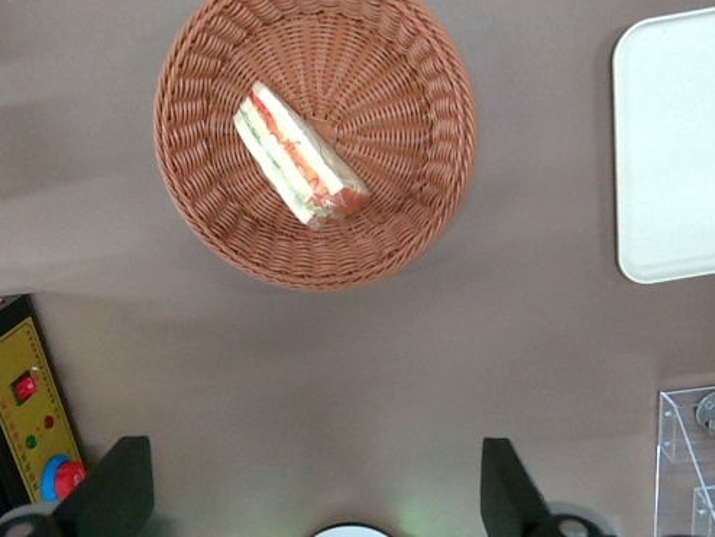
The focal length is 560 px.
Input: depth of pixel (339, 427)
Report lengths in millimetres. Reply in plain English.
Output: The camera depth at pixel (339, 427) is 675 millimetres.
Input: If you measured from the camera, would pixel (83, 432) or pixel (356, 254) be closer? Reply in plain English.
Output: In this photo, of pixel (83, 432) and pixel (356, 254), the one closer to the camera is pixel (356, 254).
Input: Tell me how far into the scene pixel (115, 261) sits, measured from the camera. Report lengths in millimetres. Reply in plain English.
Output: The distance from the camera to pixel (115, 261) comes out to 609 millimetres.
